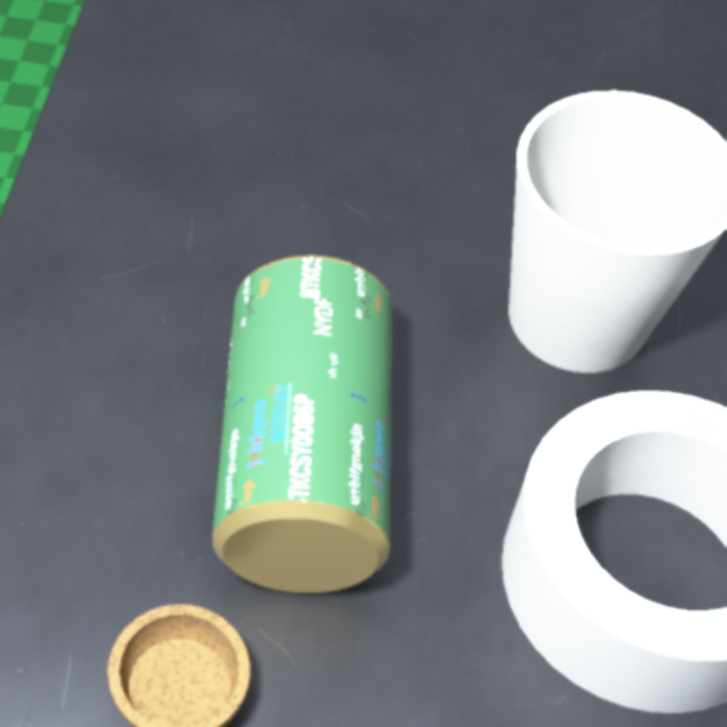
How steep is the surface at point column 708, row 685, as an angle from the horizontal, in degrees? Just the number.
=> 90
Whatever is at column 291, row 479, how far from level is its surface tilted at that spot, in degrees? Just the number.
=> 9
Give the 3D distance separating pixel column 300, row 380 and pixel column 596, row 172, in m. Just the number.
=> 0.177
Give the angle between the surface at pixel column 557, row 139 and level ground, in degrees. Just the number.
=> 82
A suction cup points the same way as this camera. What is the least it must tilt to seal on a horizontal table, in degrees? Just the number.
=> 36
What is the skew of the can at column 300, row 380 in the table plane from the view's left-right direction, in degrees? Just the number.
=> 89
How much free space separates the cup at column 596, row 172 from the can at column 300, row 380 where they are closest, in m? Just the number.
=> 0.056
